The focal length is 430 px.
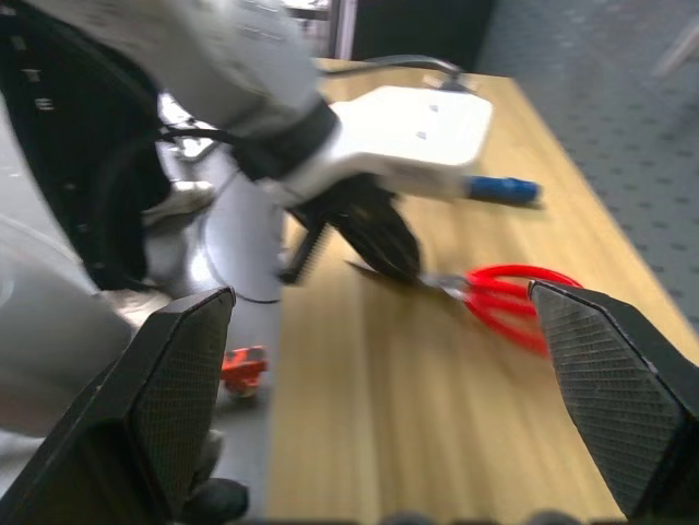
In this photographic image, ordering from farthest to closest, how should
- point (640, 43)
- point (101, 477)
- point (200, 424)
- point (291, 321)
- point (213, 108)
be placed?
point (640, 43) > point (291, 321) > point (213, 108) > point (200, 424) > point (101, 477)

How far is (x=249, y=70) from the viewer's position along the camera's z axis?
18.6 centimetres

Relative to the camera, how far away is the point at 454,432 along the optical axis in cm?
23.5

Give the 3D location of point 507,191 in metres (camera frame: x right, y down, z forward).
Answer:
(0.144, -0.062, 0.376)

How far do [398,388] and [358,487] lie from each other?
58mm

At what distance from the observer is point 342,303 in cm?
28.6

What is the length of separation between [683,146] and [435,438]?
0.28m

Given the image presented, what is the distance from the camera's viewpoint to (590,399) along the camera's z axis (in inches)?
3.13

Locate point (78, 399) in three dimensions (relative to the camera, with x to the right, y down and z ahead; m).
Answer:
(-0.039, 0.020, 0.063)

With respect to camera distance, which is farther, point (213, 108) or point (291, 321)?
point (291, 321)

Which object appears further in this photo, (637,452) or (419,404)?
(419,404)

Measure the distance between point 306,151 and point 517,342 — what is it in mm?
179

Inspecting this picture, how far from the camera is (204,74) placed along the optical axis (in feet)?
0.60

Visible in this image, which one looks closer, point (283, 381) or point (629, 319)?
point (629, 319)

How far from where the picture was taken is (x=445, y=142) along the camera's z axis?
0.21m

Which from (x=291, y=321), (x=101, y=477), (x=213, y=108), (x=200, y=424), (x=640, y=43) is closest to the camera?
(x=101, y=477)

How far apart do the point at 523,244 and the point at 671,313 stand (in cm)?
11.2

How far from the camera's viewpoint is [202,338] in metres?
0.08

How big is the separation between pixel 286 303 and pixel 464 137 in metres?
0.15

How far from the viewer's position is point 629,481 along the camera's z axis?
2.70 inches

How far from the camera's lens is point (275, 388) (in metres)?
0.24

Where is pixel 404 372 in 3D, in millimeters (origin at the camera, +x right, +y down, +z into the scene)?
(36, 65, 256)

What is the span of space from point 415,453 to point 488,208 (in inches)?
8.97
